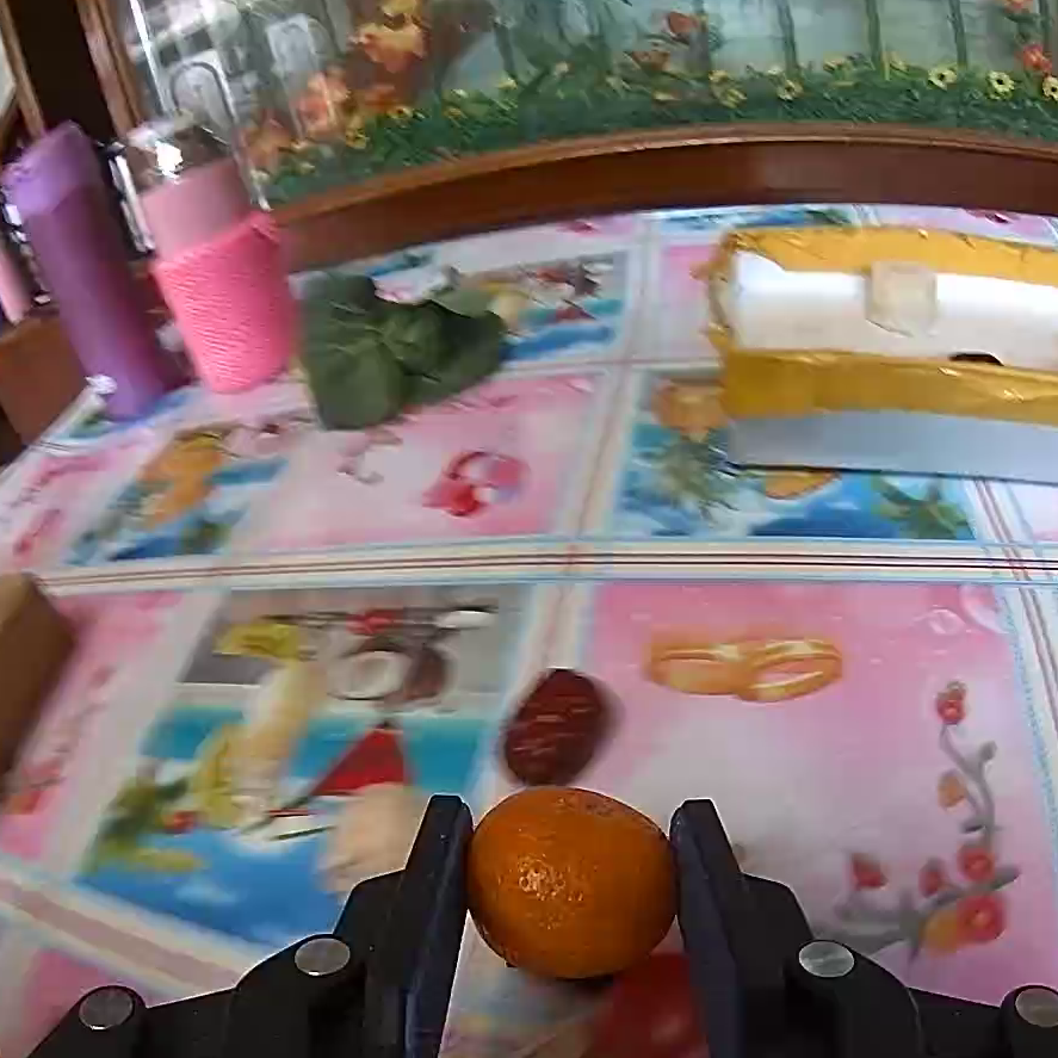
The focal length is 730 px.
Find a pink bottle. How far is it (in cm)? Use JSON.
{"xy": [215, 282], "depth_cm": 36.1}
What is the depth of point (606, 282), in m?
0.407
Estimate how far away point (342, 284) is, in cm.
32.4
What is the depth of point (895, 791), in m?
0.159
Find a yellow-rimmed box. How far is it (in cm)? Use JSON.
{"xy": [1029, 401], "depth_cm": 19.7}
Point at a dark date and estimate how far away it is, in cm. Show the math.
Position in the image: (555, 725)
Edge pixels: (515, 711), (598, 752)
Span in the image = √((598 - 515)² + (752 - 711)²) = 93 px
Real span ≈ 2.3 cm
Depth = focal length · real span / span in the image = 730 · 2.3 / 93 = 18.1 cm
